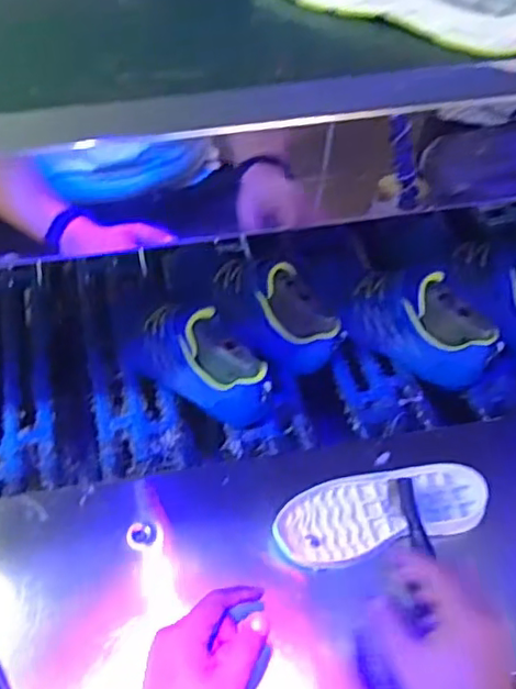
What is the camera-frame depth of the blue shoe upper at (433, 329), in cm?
73.4
